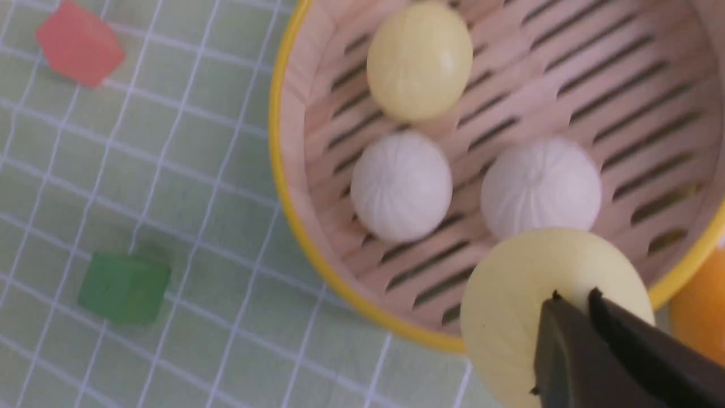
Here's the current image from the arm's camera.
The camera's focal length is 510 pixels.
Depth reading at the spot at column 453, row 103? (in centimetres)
27.1 centimeters
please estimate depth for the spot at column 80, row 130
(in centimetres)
42.0 centimeters
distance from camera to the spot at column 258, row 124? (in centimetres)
35.8 centimeters
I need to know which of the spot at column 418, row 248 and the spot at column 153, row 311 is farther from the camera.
the spot at column 153, row 311
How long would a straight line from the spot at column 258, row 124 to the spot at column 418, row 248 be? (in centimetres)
15.4 centimeters
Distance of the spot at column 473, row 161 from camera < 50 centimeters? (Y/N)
Y
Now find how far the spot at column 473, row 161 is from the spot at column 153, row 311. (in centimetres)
24.9 centimeters
